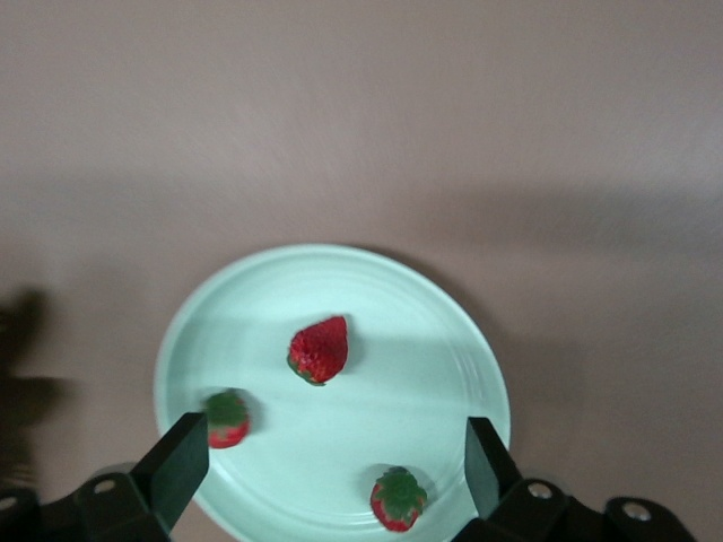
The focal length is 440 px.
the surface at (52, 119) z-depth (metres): 0.255
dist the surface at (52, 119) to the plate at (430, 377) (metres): 0.268
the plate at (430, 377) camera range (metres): 0.251
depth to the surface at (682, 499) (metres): 0.249
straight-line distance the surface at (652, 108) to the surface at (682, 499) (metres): 0.217
